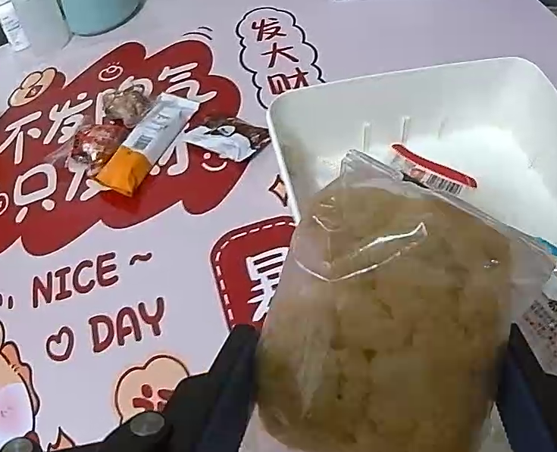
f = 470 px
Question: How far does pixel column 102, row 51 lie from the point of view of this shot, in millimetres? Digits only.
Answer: 570

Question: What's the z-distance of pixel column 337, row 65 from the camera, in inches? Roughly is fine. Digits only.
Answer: 20

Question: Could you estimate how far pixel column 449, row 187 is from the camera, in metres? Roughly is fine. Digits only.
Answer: 0.39

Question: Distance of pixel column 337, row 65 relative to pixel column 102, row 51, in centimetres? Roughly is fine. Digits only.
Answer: 32

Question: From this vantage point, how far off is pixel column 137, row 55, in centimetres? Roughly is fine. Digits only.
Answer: 55

